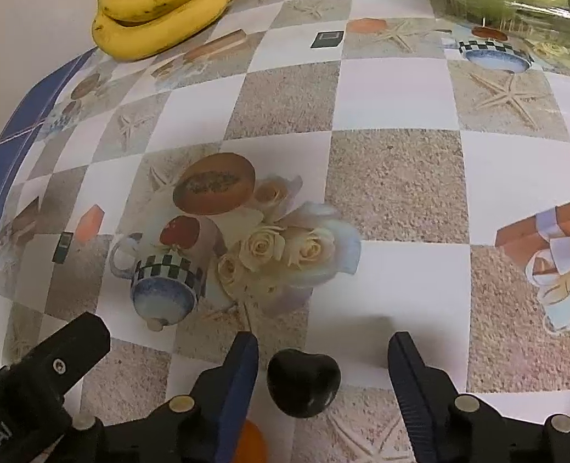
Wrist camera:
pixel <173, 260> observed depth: 6.7 inches
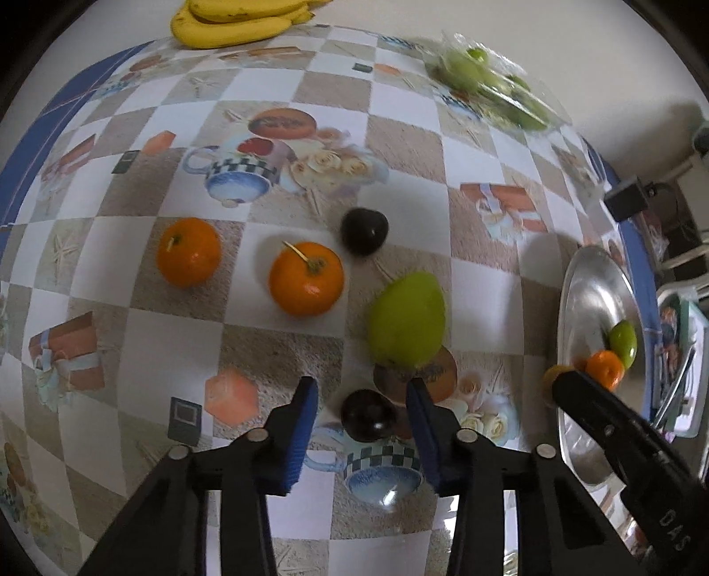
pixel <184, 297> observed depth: 5.1 inches
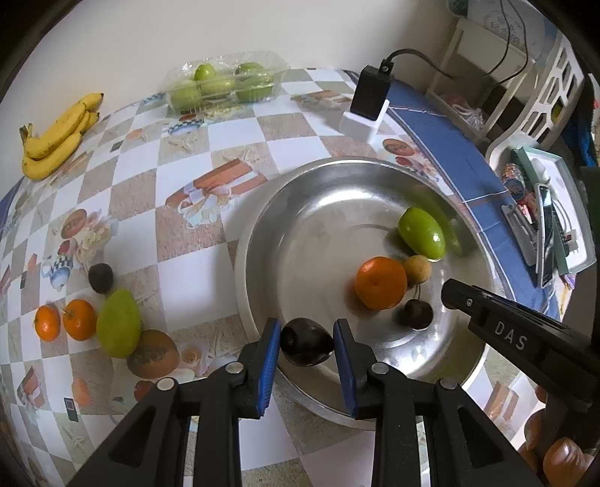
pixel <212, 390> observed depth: 2.5 inches
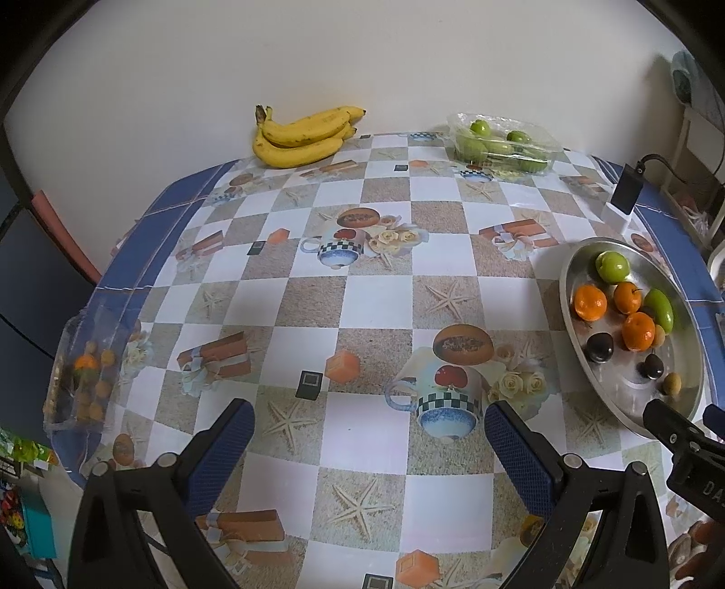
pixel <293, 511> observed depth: 6.7 inches
